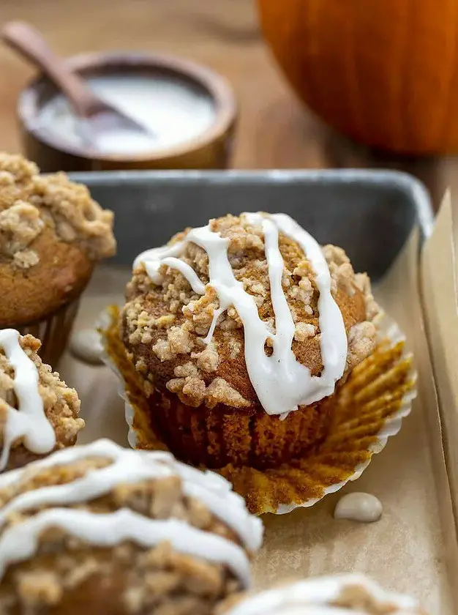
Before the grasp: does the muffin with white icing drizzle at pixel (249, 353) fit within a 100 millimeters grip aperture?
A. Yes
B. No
A
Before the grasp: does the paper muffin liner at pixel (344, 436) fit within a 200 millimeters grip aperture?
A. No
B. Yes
B
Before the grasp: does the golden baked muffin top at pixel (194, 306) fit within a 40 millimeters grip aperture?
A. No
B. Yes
A
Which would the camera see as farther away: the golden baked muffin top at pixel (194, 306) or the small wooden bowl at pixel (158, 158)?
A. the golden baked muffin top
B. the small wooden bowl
B
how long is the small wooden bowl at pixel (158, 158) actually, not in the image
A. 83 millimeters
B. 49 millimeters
A
